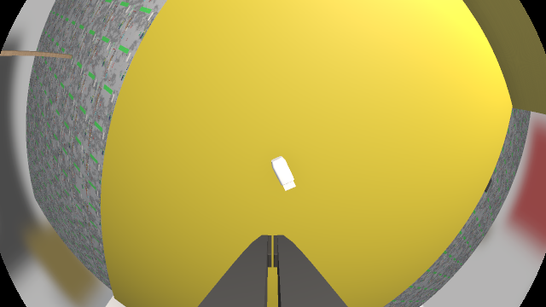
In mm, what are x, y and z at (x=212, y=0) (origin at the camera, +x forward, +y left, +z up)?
(158, 75, 189)

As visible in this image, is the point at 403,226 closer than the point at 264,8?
No

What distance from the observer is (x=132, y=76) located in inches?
7.11

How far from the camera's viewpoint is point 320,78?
0.601 ft

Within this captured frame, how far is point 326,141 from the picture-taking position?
0.660 ft

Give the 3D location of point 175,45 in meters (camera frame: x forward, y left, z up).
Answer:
(0.173, 0.121, 0.133)

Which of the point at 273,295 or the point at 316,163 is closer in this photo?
the point at 316,163

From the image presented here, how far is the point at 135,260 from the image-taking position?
27.3 cm

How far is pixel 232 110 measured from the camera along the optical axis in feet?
0.636

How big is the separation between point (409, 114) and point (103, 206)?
54.9 centimetres

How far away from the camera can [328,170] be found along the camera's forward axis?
21.0 centimetres

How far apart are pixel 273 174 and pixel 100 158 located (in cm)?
182.5

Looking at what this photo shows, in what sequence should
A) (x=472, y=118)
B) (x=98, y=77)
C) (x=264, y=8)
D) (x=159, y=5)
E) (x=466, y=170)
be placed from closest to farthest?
(x=264, y=8) < (x=472, y=118) < (x=466, y=170) < (x=159, y=5) < (x=98, y=77)

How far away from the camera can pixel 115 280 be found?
0.322 m

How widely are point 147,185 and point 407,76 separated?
0.395 meters

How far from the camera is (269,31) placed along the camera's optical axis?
0.170m

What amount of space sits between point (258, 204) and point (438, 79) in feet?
1.062

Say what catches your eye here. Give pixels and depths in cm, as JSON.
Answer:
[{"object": "plug", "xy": [283, 172], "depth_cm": 19.8}]
